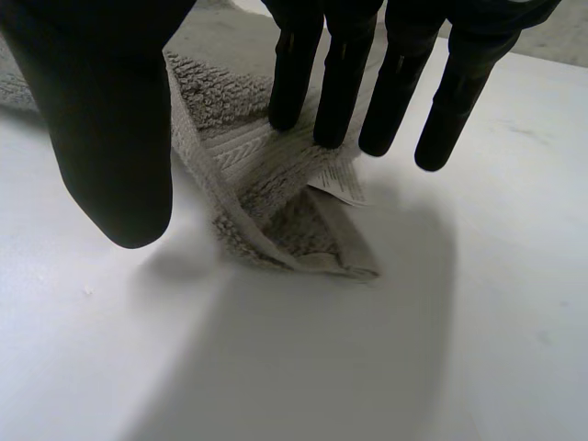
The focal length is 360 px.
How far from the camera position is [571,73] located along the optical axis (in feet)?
1.62

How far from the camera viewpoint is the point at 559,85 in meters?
0.42
